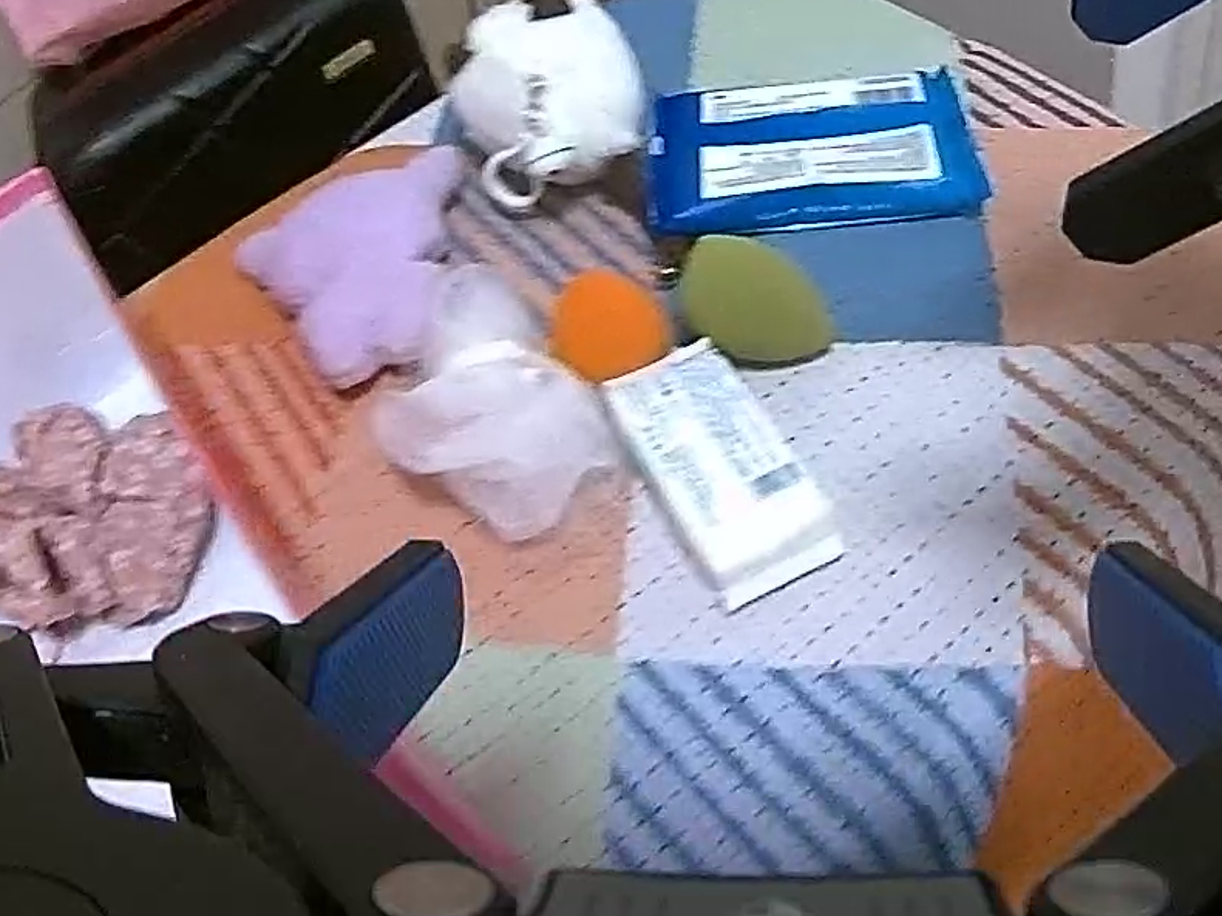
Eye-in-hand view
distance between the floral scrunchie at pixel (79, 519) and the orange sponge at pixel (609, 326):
20.4cm
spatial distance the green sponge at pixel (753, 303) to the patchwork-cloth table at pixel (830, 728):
14.6cm
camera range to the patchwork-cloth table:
31.0cm
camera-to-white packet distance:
34.9cm
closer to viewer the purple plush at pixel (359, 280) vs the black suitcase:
the purple plush
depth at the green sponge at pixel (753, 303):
39.1cm
